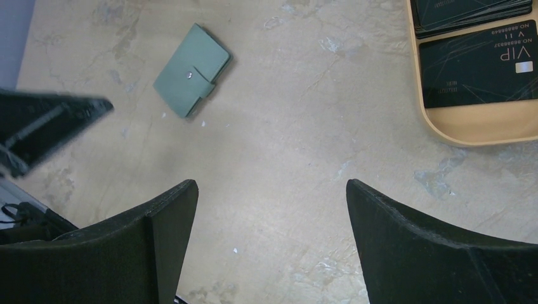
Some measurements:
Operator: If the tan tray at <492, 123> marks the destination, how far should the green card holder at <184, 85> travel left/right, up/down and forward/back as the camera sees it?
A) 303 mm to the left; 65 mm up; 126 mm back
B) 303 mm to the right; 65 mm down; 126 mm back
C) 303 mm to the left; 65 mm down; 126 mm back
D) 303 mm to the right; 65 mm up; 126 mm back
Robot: B) 303 mm to the right; 65 mm down; 126 mm back
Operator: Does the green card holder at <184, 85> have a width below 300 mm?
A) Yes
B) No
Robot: A) Yes
